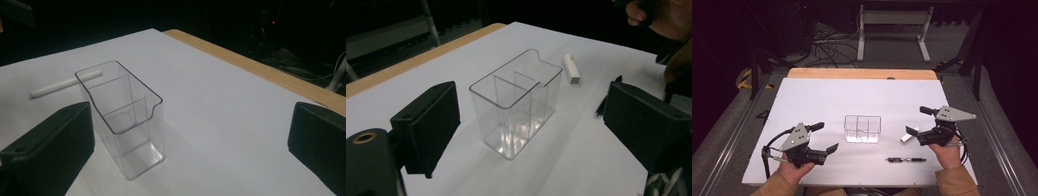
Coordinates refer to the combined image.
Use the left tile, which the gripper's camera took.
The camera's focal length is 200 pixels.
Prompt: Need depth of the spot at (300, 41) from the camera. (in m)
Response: 1.85 m, roughly.

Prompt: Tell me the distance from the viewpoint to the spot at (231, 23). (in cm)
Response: Roughly 161 cm.

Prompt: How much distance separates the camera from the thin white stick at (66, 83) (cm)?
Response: Maybe 42 cm.

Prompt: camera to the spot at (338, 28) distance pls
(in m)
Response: 1.53 m.

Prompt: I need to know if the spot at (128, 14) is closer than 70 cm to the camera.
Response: no

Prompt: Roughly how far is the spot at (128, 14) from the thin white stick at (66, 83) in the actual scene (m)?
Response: Estimated: 0.77 m.

